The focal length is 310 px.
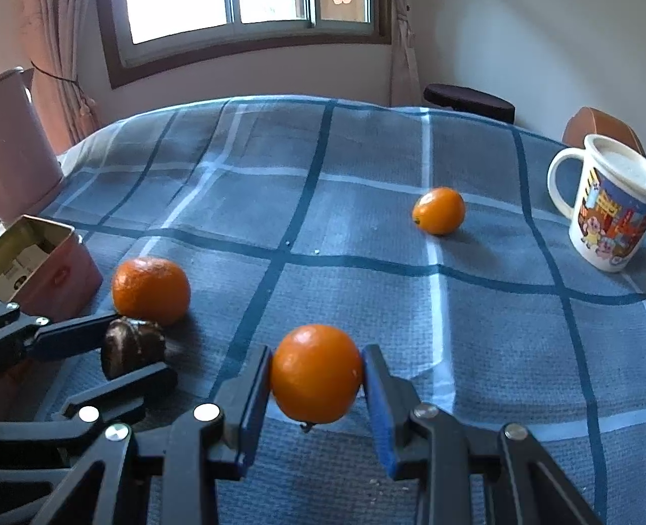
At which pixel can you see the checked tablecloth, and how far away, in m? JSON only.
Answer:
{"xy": [374, 283], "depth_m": 0.183}

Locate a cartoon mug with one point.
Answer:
(613, 213)

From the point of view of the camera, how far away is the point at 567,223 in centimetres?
23.4

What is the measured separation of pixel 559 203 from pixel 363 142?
0.673 ft

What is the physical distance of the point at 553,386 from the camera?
124 millimetres

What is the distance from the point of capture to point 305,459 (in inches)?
4.30

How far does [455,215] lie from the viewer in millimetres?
206

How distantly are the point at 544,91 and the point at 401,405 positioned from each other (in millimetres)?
2418

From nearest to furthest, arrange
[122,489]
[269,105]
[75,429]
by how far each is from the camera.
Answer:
[122,489] < [75,429] < [269,105]

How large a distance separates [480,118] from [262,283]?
0.281m

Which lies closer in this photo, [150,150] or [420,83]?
[150,150]

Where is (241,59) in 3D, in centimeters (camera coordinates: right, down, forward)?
(-36.1, -93.5, 115.0)

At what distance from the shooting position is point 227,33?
1073 millimetres

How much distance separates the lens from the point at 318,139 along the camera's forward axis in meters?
0.293

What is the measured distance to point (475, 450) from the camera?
0.063 meters

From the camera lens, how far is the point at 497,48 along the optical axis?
153.5cm

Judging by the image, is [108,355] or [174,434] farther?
[108,355]

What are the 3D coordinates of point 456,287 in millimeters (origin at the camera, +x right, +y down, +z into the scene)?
(82, 15, 177)

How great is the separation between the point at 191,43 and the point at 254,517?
147.3cm
